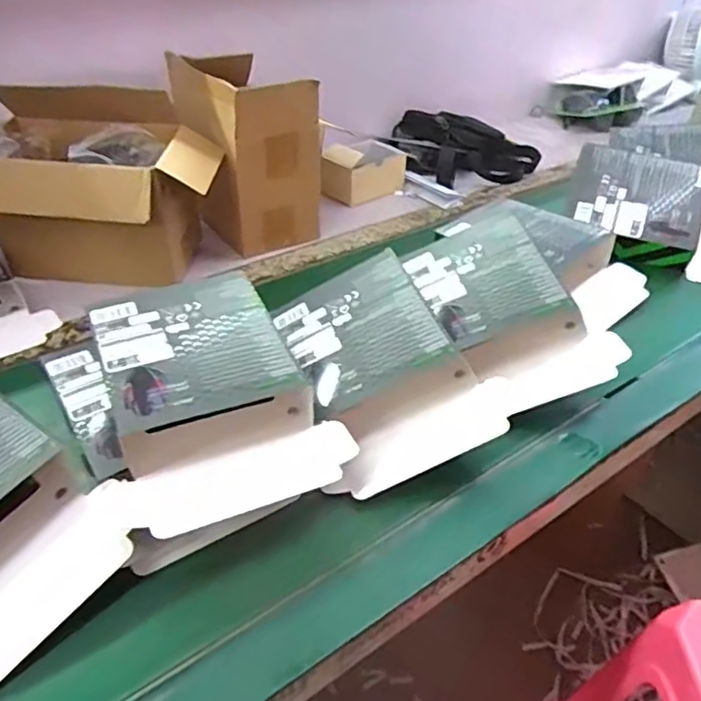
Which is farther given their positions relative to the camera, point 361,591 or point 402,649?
point 402,649

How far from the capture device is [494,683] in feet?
4.008

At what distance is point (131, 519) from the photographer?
0.494 meters

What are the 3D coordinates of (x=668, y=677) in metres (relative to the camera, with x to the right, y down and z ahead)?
(0.402, 0.413, 0.801)

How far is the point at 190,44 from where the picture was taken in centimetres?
131.4

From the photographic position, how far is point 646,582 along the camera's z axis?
1.362m

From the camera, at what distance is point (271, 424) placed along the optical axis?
1.872 ft

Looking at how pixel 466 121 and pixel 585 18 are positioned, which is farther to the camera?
pixel 585 18

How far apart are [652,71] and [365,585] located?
1.531 m

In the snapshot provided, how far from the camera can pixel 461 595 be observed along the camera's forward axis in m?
1.332

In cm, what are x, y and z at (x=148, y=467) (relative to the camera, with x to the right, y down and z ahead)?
(-16.8, 9.8, 52.8)

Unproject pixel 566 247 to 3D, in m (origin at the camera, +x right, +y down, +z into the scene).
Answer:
(0.284, -0.136, 0.837)

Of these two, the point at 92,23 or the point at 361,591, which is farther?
the point at 92,23

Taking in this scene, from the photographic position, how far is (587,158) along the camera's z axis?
981 mm

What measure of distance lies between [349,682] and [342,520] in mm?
732

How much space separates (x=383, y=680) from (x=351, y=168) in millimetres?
943

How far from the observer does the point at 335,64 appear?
1618 millimetres

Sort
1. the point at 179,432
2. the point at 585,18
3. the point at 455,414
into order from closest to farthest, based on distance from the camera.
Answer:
1. the point at 179,432
2. the point at 455,414
3. the point at 585,18

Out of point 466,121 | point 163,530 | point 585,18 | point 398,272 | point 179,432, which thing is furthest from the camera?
point 585,18

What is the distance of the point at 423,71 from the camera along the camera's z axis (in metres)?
1.747

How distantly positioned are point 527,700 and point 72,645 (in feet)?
3.289

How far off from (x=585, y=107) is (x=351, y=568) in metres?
1.217

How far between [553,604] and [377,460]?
92.2 centimetres
